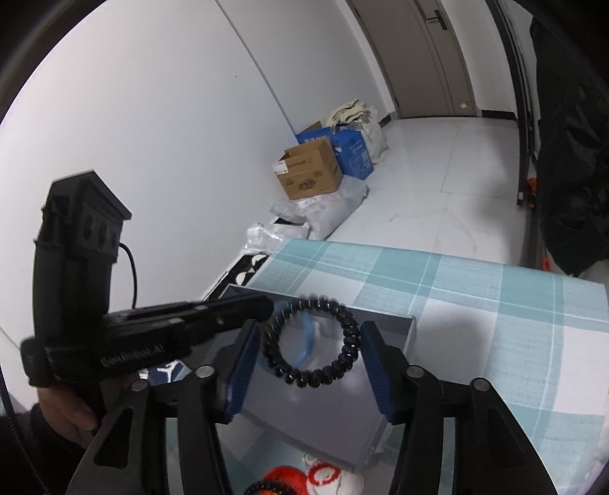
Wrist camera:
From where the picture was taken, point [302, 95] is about 45.7 inches away.
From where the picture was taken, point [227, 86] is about 32.4 inches away.
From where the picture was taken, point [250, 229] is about 41.8 inches away.
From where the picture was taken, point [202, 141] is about 32.8 inches away.
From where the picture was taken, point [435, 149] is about 48.8 inches away.
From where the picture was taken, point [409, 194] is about 40.3 inches away.
